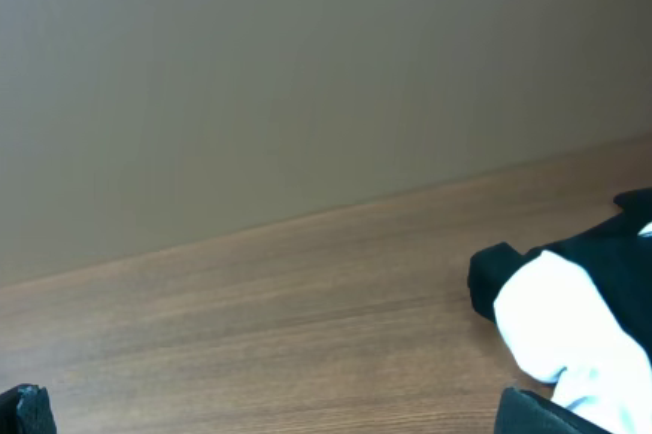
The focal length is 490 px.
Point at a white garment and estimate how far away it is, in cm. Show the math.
Location: (575, 352)
Endpoints: (556, 388), (627, 336)
Span in pixels = sqrt((627 - 556)**2 + (388 - 336)**2) = 88 px
Actual span ~ 4.7 cm
Depth = focal length * actual span / span in pixels = 490 * 4.7 / 88 = 26.2 cm
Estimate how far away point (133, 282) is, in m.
0.623
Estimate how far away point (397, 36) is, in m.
0.517
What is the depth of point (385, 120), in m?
0.564
